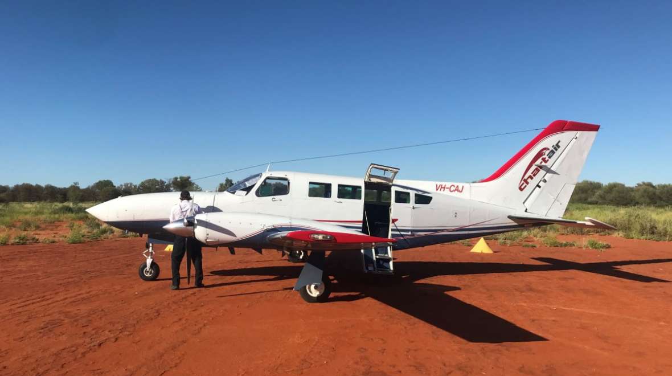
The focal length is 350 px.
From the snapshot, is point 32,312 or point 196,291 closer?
point 32,312

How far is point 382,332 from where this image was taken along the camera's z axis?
6.12 metres

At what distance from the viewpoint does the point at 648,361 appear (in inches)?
202

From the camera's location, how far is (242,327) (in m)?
6.09

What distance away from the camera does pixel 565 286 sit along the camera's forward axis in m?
9.61

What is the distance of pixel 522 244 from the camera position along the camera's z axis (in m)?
18.5

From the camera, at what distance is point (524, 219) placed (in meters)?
10.5

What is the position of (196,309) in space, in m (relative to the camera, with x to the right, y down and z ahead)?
(-2.79, 2.43, 6.95)

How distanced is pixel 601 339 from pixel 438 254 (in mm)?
9378

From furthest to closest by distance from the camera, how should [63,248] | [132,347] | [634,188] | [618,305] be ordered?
[634,188] > [63,248] > [618,305] > [132,347]

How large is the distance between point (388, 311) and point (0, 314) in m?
7.35

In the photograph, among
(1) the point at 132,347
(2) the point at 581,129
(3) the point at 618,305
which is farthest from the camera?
(2) the point at 581,129

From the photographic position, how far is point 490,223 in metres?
10.4

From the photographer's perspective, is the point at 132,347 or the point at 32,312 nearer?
the point at 132,347

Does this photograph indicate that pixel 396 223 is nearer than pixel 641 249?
Yes

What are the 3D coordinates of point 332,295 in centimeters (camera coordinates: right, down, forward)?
(-9, 264, 851)

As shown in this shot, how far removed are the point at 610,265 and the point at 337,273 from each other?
1001 centimetres

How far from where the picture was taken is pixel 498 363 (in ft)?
16.5

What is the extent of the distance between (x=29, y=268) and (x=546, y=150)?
16388mm

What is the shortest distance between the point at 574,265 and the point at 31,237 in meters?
25.1

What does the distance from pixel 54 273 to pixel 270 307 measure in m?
7.13

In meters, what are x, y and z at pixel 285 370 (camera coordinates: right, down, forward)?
(-0.68, 2.44, 4.64)

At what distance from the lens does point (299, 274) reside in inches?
418
